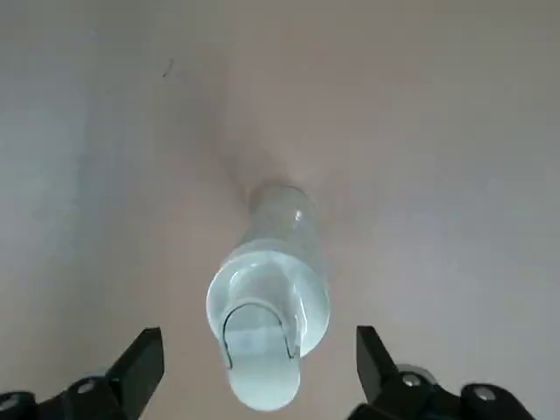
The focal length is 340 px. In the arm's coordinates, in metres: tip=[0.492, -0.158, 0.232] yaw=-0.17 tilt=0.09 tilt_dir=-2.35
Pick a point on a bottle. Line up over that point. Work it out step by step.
Bottle: pixel (267, 299)
Going straight down, the gripper lands at: (262, 330)
Offset right in the image ≈ 0.004 m
Offset up in the image ≈ 0.022 m
Image right, in the arm's axes = (cos(yaw), sin(yaw)) = (cos(-0.17), sin(-0.17)) = (0.986, -0.169)
Image up, in the arm's axes = (-sin(yaw), cos(yaw)) = (0.169, 0.986)
Move = offset right * image right + offset up * image up = 0.004 * (0.986, -0.169) + 0.022 * (0.169, 0.986) = (0.008, 0.021) m
Target = tip + move = (0.492, -0.158) + (0.008, 0.021) = (0.500, -0.137) m
Length of the move = sqrt(0.008^2 + 0.021^2) = 0.022 m
Lined up before moving (within 0.02 m)? 0.022 >= 0.02, so no
